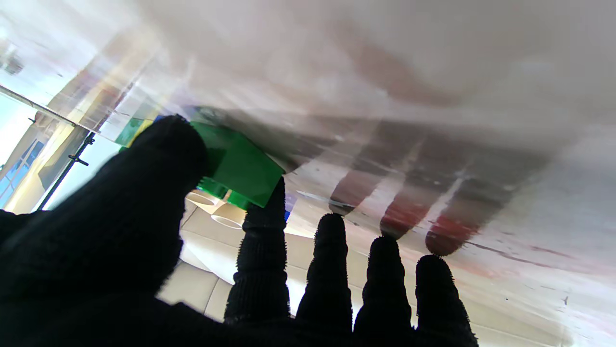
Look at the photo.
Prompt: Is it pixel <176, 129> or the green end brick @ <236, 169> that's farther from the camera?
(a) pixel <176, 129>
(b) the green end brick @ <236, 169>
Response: (b) the green end brick @ <236, 169>

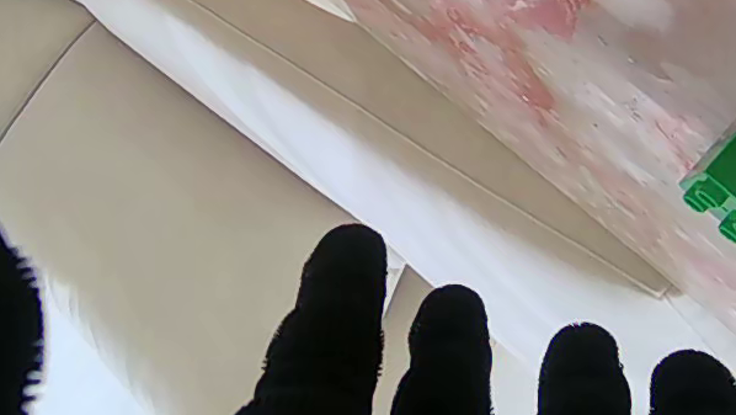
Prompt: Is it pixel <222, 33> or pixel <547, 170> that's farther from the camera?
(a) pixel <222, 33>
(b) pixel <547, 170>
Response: (a) pixel <222, 33>

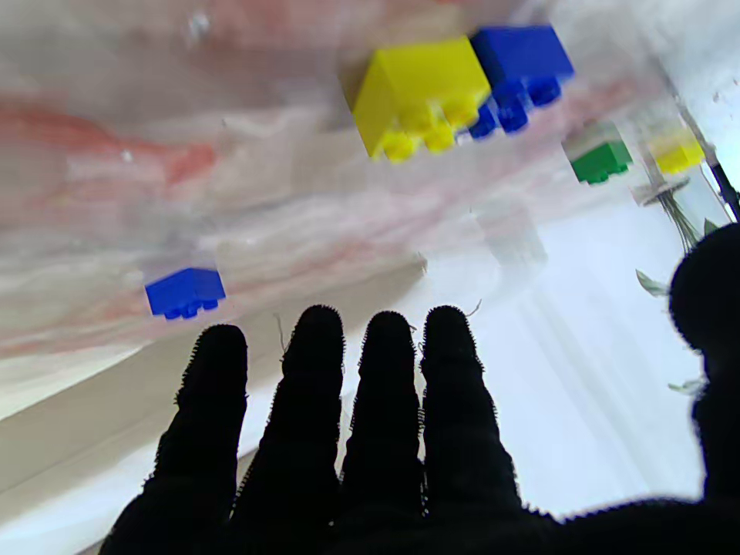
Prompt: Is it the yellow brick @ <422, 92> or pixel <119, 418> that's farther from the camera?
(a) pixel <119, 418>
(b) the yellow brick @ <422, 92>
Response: (a) pixel <119, 418>

